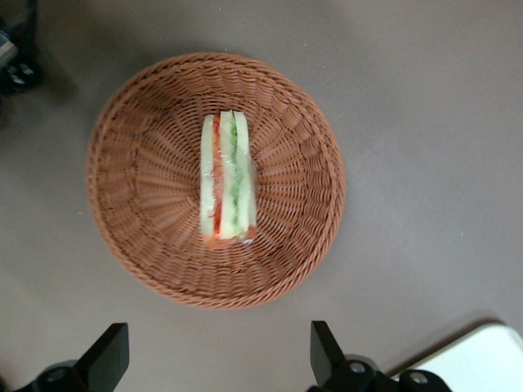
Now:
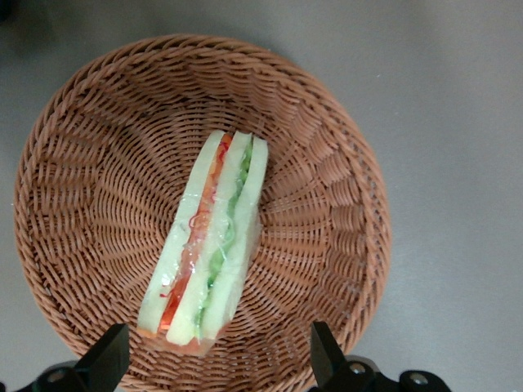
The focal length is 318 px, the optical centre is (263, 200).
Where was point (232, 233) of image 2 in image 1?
[239, 172]
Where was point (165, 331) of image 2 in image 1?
[217, 236]
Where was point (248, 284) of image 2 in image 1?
[260, 214]
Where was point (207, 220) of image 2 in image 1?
[222, 169]
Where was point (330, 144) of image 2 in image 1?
[283, 101]
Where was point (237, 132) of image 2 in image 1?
[221, 112]
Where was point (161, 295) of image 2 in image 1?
[209, 216]
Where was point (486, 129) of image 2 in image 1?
[387, 59]
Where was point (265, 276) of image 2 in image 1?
[269, 205]
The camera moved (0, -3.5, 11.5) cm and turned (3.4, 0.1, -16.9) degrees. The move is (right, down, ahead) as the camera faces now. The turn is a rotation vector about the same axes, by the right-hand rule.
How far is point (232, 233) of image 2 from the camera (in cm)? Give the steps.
Same point in image 1: (239, 172)
Lens distortion: small
Without the rotation = (239, 172) rotated by (-3.4, -0.1, 16.9) degrees = (245, 185)
Parallax in y = 185 - 233 = -48 px
Pixels from centre = 185 - 200 = -15 px
Depth = (focal length × move down - pixels from centre × move ahead) / parallax = (318 × (-3.5) - (-15) × 11.5) / (-48) = (-1113 - (-172.5)) / (-48) = -940.5 / (-48) = 19.6 cm
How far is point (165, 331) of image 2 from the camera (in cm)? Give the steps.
Same point in image 1: (217, 236)
Lens distortion: small
Without the rotation = (217, 236) rotated by (-3.4, -0.1, 16.9) degrees = (205, 240)
Parallax in y = 240 - 331 = -91 px
Pixels from centre = 240 - 200 = 40 px
Depth = (focal length × move down - pixels from centre × move ahead) / parallax = (318 × (-3.5) - 40 × 11.5) / (-91) = (-1113 - 460) / (-91) = -1573 / (-91) = 17.3 cm
